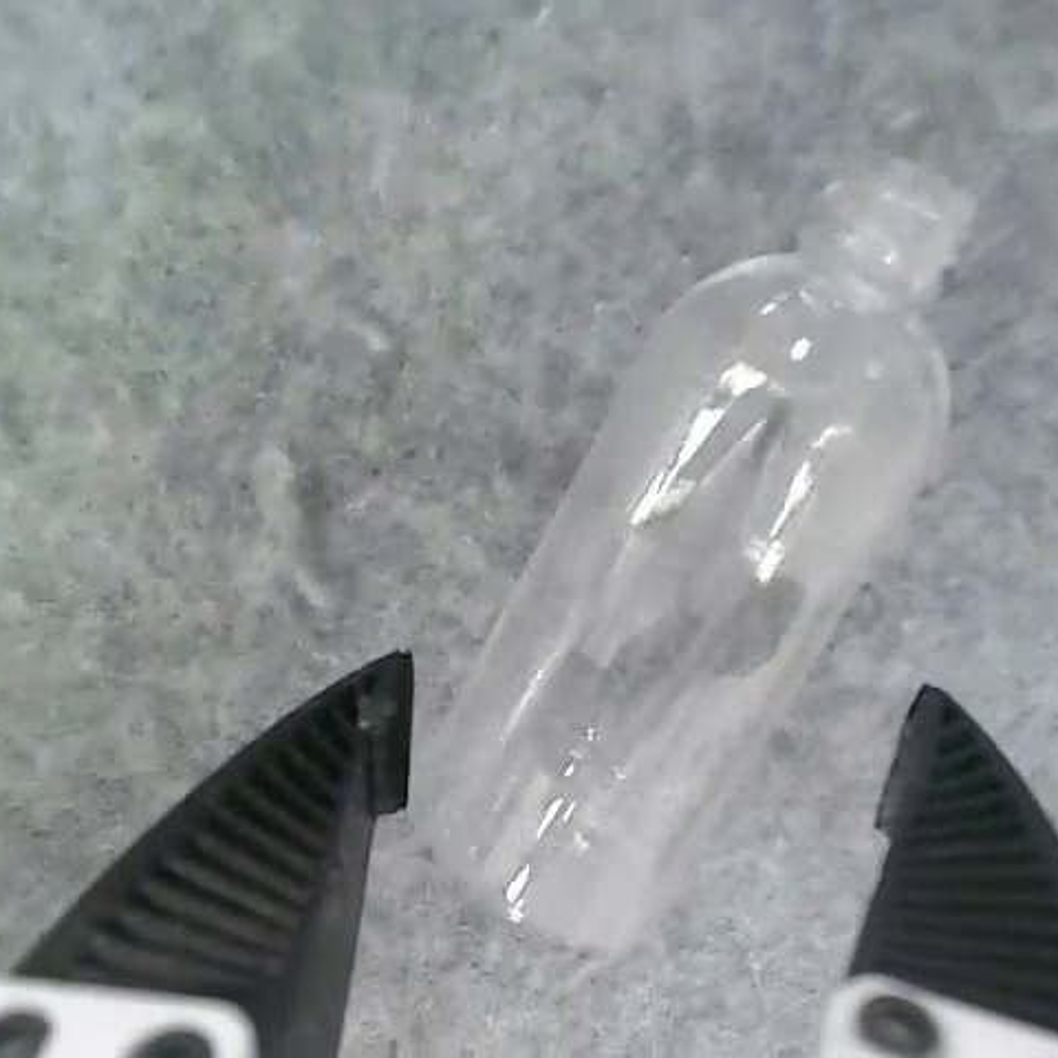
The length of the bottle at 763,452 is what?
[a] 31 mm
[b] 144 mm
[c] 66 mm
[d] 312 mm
b
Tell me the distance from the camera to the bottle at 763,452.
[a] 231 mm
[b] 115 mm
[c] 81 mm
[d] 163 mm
d
